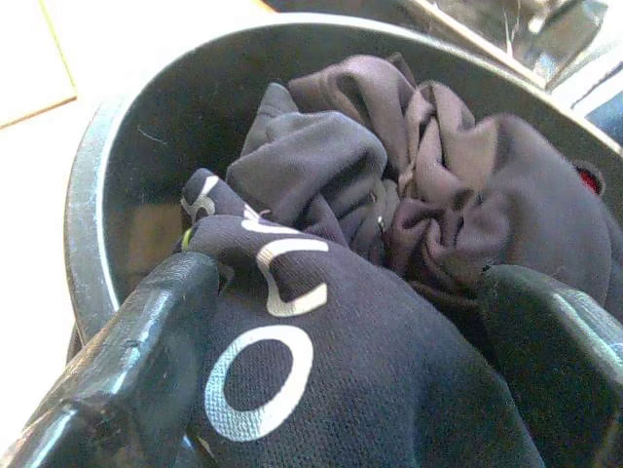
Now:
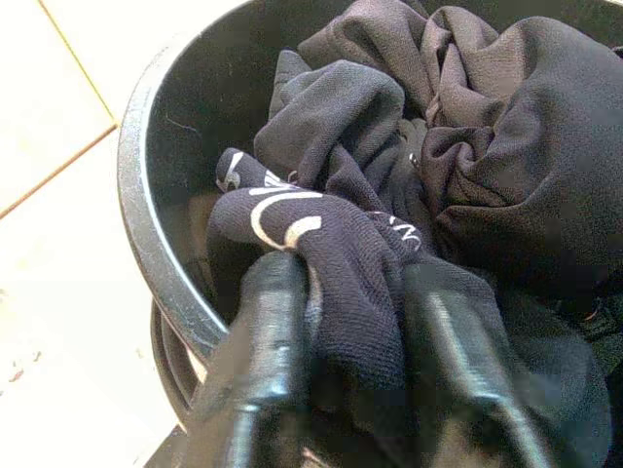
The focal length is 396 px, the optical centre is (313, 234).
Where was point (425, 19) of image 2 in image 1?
[413, 89]
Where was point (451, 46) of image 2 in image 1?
[433, 121]
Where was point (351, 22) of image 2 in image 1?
[347, 76]
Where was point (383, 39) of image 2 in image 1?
[372, 99]
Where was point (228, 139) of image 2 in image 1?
[201, 160]
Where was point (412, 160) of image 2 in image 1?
[379, 223]
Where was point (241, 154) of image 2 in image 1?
[216, 179]
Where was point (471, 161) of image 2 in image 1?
[440, 244]
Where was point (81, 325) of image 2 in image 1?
out of view
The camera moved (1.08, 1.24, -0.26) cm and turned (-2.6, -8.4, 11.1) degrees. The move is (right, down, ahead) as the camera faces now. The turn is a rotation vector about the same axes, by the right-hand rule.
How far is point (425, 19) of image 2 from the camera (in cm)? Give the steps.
In image 1: (413, 89)
Lens distortion: small
Without the rotation = (413, 89) rotated by (2.6, 8.4, -11.1) degrees = (446, 38)
Disparity in x = 446 - 425 = 21 px
Pixels from centre = 446 - 313 = 133 px
Depth = (focal length * move right - pixels from centre * move ahead) / disparity = (396 * 1.08 - 133 * (-0.26)) / 21 = (427.68 - (-34.58)) / 21 = 462.26 / 21 = 22.0 cm
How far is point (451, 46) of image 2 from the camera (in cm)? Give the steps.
In image 1: (433, 121)
Lens distortion: small
Without the rotation = (433, 121) rotated by (2.6, 8.4, -11.1) degrees = (474, 66)
Disparity in x = 474 - 451 = 23 px
Pixels from centre = 474 - 313 = 161 px
Depth = (focal length * move right - pixels from centre * move ahead) / disparity = (396 * 1.08 - 161 * (-0.26)) / 23 = (427.68 - (-41.86)) / 23 = 469.54 / 23 = 20.4 cm
